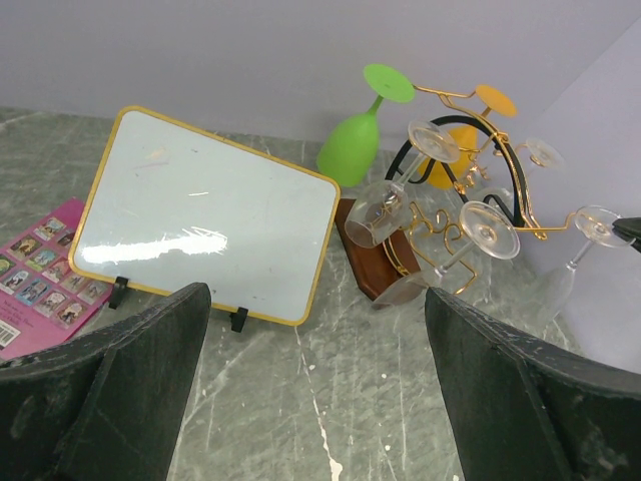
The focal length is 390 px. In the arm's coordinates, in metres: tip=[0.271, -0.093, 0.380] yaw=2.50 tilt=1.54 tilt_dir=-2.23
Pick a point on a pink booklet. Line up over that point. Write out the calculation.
Pink booklet: at (47, 301)
Spot straight below the gripper: (186, 456)
Offset right in the picture ≈ -0.187 m
Offset up in the picture ≈ 0.141 m
Picture right, in the arm's axes = (cos(yaw), sin(yaw)) = (cos(2.50), sin(2.50)) = (-0.801, 0.598)
Picture up, in the arm's axes = (-sin(yaw), cos(yaw)) = (-0.598, -0.801)
Move = offset right · picture right + offset up · picture up = -0.187 · (-0.801, 0.598) + 0.141 · (-0.598, -0.801) = (0.065, -0.225) m
Goal = tip + move = (0.271, -0.093) + (0.065, -0.225) = (0.336, -0.318) m
Distance to move = √(0.065² + (-0.225)²) = 0.234 m
Already lined up (within 0.02 m)? 0.234 ≥ 0.02, so no
